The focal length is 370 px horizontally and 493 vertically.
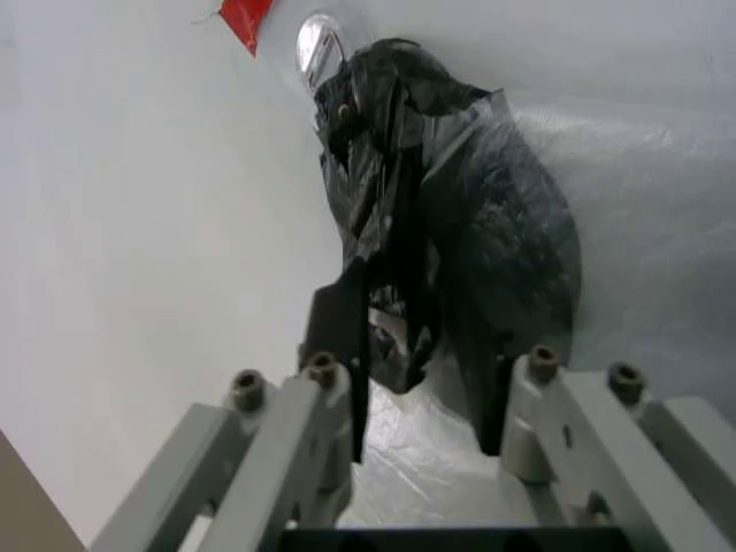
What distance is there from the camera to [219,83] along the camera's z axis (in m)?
0.20

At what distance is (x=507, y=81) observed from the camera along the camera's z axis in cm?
13.8

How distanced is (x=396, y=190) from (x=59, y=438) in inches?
21.93

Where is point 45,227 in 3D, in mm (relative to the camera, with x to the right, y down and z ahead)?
(-284, -34, 326)

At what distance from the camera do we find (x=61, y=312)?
364 millimetres

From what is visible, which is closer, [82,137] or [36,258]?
[82,137]

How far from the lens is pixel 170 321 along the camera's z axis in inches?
11.37

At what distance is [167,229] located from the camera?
0.844 ft

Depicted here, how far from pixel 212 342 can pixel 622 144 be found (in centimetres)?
25.8

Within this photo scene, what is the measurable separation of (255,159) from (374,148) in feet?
0.31

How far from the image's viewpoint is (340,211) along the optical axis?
153 mm

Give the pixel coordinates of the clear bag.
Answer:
(657, 207)

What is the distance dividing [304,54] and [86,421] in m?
0.43

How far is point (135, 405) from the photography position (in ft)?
1.18

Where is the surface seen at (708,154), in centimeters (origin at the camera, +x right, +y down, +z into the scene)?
(10.2, -2.8, 11.0)

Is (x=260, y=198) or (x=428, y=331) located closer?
(x=428, y=331)

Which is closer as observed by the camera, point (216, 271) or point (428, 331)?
point (428, 331)

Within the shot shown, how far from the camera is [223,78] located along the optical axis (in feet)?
0.65
